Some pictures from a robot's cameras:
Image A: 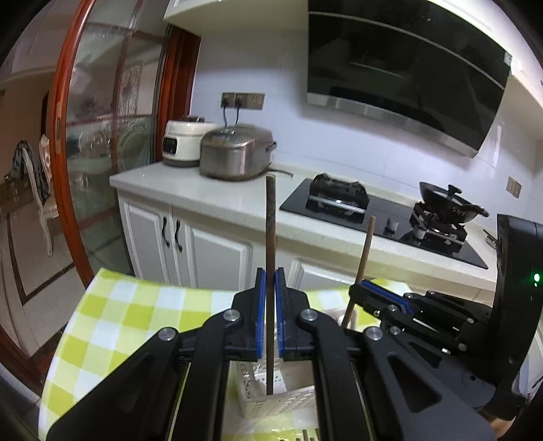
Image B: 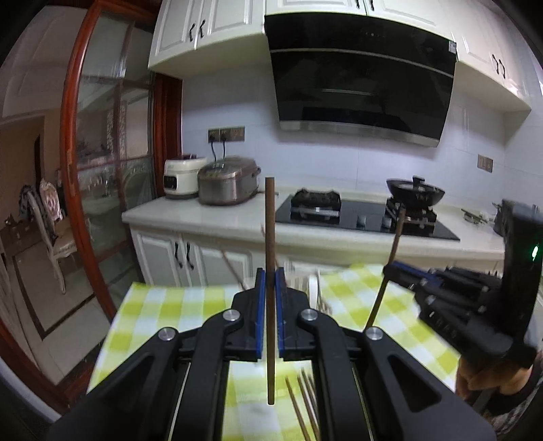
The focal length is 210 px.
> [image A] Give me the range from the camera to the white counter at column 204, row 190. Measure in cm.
68.3 cm
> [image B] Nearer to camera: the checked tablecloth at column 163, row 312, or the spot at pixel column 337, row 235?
the checked tablecloth at column 163, row 312
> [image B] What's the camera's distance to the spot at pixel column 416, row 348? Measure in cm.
31.4 cm
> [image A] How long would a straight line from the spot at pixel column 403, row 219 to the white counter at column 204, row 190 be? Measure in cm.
74.0 cm
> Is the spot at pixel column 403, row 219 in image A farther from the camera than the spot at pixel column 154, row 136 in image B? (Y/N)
N
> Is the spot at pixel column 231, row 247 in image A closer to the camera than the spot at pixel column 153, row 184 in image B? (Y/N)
Y
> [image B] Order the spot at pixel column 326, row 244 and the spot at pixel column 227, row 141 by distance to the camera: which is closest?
the spot at pixel column 326, row 244
